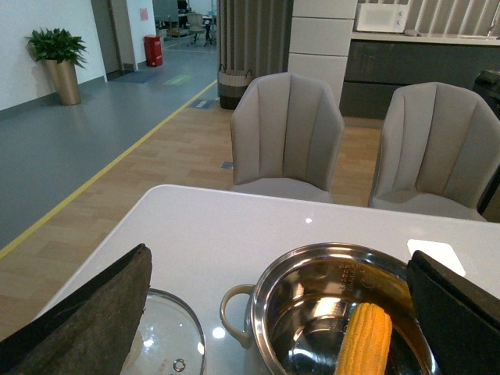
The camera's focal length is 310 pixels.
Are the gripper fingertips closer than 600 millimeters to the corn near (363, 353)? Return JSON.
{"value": true}

